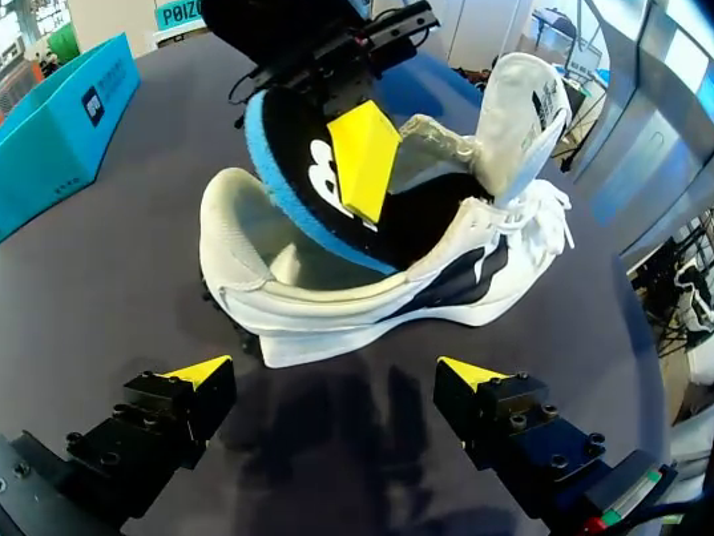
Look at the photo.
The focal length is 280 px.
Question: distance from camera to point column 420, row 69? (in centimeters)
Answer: 42.2 cm

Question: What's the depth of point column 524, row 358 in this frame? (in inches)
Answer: 7.7 in

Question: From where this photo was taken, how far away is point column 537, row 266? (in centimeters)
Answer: 17.6 cm

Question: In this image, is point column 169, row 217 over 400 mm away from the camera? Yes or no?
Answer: no

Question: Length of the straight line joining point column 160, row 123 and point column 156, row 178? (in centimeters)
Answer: 13.6 cm

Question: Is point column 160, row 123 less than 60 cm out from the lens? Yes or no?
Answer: yes

